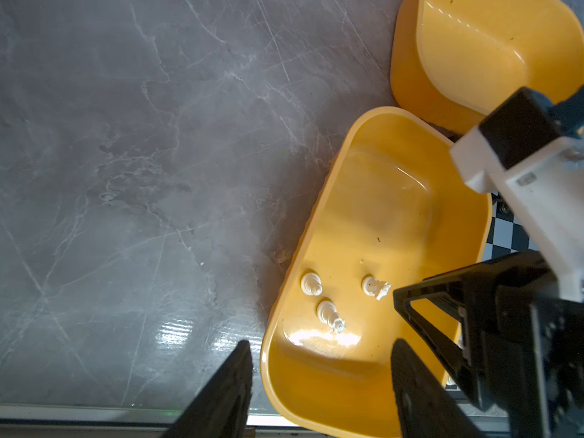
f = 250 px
Prompt: What horizontal-and-vertical displacement aligns the gripper with the rounded yellow plastic tray seen at column 475, row 48?
A: right by 8.1 inches and up by 4.9 inches B: right by 8.1 inches and down by 4.9 inches C: left by 8.1 inches and up by 4.9 inches D: left by 8.1 inches and down by 4.9 inches
Response: A

Prompt: The checkered board seen at column 509, row 240 — left of the gripper or not?
A: No B: Yes
Response: A

Prompt: What's the approach distance from the fingertips to the checkered board seen at column 509, row 240?
A: 12.0 inches B: 5.3 inches C: 7.9 inches D: 3.5 inches
Response: C

